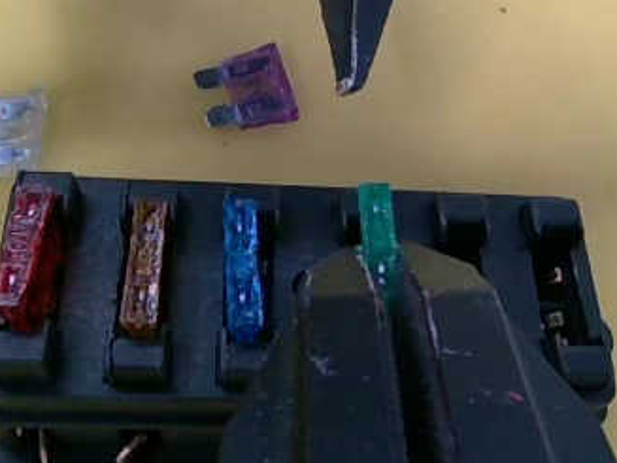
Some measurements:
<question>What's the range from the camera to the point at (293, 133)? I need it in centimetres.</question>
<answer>15.3 cm</answer>
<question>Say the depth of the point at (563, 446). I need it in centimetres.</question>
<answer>6.4 cm</answer>
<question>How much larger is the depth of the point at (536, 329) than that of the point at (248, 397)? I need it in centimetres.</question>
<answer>5.1 cm</answer>
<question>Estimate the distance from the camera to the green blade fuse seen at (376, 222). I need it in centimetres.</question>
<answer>11.0 cm</answer>
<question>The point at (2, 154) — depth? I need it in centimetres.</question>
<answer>14.1 cm</answer>
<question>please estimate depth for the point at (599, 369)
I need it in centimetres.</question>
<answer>11.4 cm</answer>
